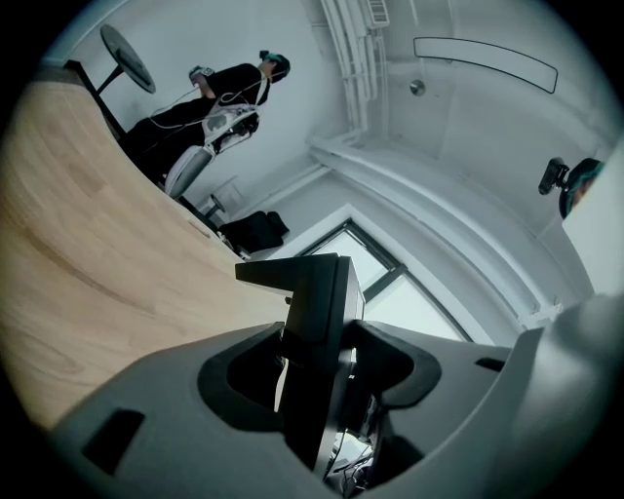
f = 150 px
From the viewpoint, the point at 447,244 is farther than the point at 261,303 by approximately 0.43 m.
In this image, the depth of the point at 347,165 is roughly 1.58 m.
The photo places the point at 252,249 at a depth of 1.39 m.
